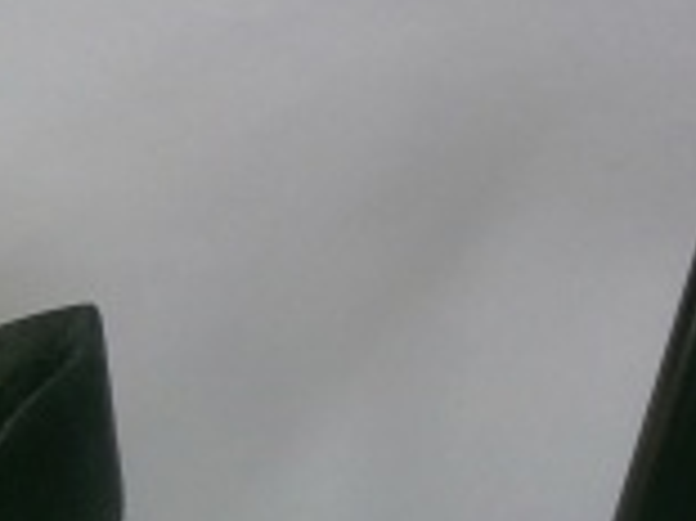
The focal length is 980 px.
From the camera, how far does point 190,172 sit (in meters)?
0.336

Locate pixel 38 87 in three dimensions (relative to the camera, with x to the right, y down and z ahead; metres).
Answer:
(-0.115, -0.065, 0.382)

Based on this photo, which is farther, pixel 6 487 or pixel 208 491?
pixel 208 491

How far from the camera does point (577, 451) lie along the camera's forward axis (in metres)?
0.236

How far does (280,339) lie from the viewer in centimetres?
27.0

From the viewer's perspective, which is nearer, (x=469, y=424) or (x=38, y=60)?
(x=469, y=424)

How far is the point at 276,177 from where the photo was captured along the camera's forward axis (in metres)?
0.333

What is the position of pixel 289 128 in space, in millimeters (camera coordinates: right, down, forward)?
(-20, -48, 360)

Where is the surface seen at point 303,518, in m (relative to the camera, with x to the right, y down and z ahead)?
(-0.010, 0.058, 0.222)

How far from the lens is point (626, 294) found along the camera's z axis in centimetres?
28.4

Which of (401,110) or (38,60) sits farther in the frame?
(38,60)

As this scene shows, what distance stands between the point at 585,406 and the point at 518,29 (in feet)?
0.752

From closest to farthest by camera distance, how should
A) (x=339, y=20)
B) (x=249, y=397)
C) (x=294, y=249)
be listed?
(x=249, y=397) < (x=294, y=249) < (x=339, y=20)

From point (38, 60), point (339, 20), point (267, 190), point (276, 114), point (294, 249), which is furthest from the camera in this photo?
point (339, 20)

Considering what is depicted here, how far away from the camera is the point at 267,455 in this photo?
237mm

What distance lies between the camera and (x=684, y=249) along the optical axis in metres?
0.301

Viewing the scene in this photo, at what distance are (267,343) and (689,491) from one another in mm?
168

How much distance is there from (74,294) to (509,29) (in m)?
0.234

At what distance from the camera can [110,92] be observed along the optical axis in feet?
1.242

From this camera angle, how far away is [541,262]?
0.296m

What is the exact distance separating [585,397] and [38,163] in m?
0.199

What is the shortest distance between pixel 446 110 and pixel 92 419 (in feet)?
0.974

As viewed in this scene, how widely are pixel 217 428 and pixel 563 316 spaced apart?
0.102 metres
